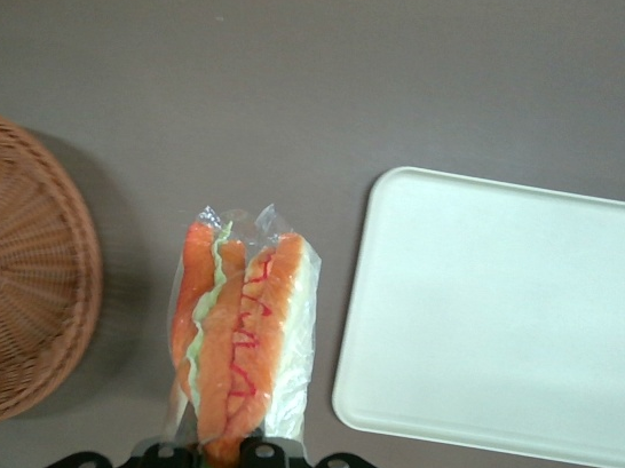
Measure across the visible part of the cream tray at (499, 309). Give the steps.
Actual span: about 26.9 cm
Edges: (475, 447), (516, 185)
Span in pixels = sqrt((516 - 475)^2 + (447 - 185)^2) = 265 px
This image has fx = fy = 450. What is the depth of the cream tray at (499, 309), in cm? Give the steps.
Depth = focal length * actual span / span in pixels = 450 * 26.9 / 265 = 45.7 cm
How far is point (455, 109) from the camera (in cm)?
42.2
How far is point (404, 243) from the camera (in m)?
0.435
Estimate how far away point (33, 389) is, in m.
0.404
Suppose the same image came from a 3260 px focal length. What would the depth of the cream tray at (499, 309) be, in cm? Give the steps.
Depth = focal length * actual span / span in pixels = 3260 * 26.9 / 265 = 330.9 cm
